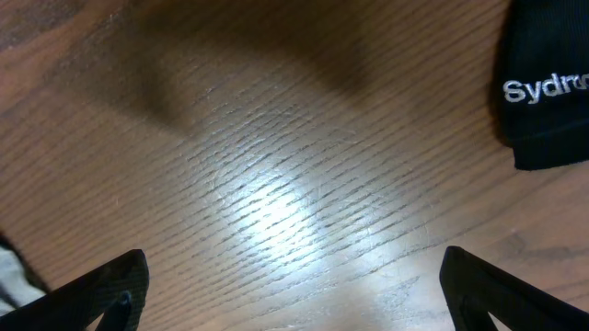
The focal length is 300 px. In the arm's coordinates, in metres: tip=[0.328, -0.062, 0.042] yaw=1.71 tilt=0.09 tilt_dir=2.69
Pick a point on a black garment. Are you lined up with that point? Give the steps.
Black garment: pixel (543, 65)
Spot straight below the gripper: (286, 197)
Offset right in the picture ≈ 0.104 m
Offset up in the picture ≈ 0.061 m
Picture right, in the arm's axes = (cos(yaw), sin(yaw)) = (cos(1.71), sin(1.71)) = (-0.139, 0.990)
Picture up, in the arm's axes = (-sin(yaw), cos(yaw)) = (-0.990, -0.139)
Move = offset right × picture right + offset up × picture up = 0.104 × (-0.139, 0.990) + 0.061 × (-0.990, -0.139) = (-0.075, 0.094) m
Goal = tip + move = (0.328, -0.062) + (-0.075, 0.094) = (0.253, 0.032) m
Length of the move = √((-0.075)² + 0.094²) = 0.120 m
Lined up (within 0.02 m)? 0.120 ≥ 0.02, so no
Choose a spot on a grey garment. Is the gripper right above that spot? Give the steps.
Grey garment: pixel (19, 293)
Spot straight below the gripper: (286, 197)
Offset right in the picture ≈ -0.146 m
Offset up in the picture ≈ -0.057 m
Picture right, in the arm's axes = (cos(yaw), sin(yaw)) = (cos(1.71), sin(1.71)) = (-0.139, 0.990)
Picture up, in the arm's axes = (-sin(yaw), cos(yaw)) = (-0.990, -0.139)
Move = offset right × picture right + offset up × picture up = -0.146 × (-0.139, 0.990) + (-0.057) × (-0.990, -0.139) = (0.077, -0.137) m
Goal = tip + move = (0.328, -0.062) + (0.077, -0.137) = (0.405, -0.199) m
Length of the move = √(0.077² + (-0.137)²) = 0.157 m
Lined up (within 0.02 m)? 0.157 ≥ 0.02, so no
